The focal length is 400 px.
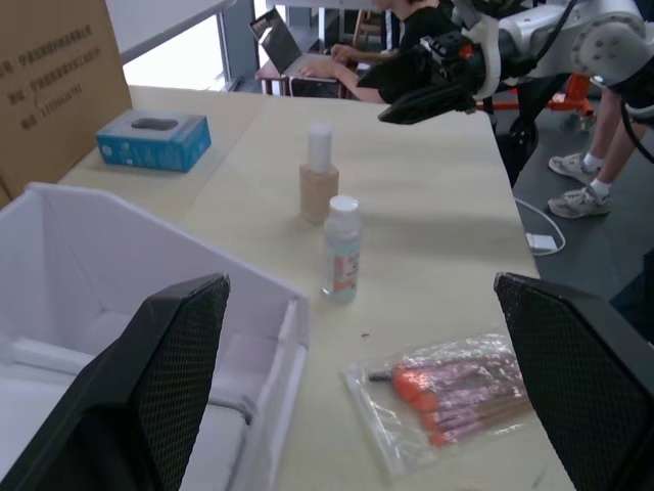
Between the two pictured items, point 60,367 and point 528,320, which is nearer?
point 528,320

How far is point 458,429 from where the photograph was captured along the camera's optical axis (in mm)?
281

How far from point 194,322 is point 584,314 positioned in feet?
0.238

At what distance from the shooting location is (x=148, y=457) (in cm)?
6.1

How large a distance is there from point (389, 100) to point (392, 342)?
0.810 ft

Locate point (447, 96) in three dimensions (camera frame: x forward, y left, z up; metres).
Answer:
(0.367, -0.111, 0.136)

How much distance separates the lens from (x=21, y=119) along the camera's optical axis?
43.1 centimetres

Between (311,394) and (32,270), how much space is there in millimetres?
211

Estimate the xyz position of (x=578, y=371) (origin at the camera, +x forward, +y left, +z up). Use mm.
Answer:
(70, -45, -23)

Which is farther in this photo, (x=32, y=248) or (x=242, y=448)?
(x=32, y=248)

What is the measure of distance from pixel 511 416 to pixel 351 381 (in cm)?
11.9

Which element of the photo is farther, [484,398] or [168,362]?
[484,398]

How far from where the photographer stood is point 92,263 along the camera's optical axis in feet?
0.949

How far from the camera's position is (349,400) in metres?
0.300

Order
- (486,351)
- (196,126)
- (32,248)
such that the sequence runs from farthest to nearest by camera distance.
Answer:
(196,126) > (486,351) > (32,248)

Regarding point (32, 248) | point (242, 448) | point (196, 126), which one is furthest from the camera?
point (196, 126)

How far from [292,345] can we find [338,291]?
87 mm

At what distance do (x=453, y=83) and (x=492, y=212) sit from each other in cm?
17.9

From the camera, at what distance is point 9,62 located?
41.2 cm

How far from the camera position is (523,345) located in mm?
87

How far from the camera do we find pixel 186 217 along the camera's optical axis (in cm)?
47.8

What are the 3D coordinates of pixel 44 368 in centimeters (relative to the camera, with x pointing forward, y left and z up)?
(17.8, 12.7, -5.6)

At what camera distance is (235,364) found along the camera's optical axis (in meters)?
0.305
